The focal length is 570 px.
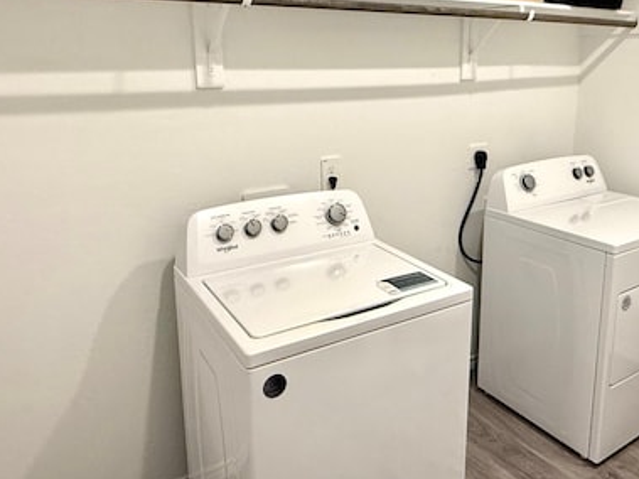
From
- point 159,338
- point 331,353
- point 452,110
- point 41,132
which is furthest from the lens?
point 452,110

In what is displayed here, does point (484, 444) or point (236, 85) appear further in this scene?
point (484, 444)

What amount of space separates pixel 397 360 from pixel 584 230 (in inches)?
36.3

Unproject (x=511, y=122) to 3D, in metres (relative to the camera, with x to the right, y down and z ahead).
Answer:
(0.82, -0.50, 2.30)

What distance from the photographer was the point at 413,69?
2.00 m

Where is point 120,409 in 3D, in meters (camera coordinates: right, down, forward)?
(-0.57, 0.49, 1.81)

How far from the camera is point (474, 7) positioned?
1.80 meters

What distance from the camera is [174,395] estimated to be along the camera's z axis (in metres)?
1.88

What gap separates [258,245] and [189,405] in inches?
19.9

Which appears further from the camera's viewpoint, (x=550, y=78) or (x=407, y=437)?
(x=550, y=78)

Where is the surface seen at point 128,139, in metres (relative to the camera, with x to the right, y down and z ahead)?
(-0.52, -0.28, 1.61)

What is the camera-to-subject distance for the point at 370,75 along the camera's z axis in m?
1.92

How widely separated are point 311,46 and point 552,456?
165cm

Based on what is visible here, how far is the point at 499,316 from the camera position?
222cm

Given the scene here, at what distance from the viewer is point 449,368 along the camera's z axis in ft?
4.80

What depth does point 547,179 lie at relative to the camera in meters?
2.19

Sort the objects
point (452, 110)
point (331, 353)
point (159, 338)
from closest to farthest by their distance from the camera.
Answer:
point (331, 353), point (159, 338), point (452, 110)

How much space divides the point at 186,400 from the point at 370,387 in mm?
663

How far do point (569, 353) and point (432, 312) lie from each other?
83 cm

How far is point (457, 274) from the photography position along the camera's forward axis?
93.4 inches

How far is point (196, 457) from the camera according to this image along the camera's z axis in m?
1.75

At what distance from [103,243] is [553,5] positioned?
168 centimetres

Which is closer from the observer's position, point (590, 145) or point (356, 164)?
point (356, 164)
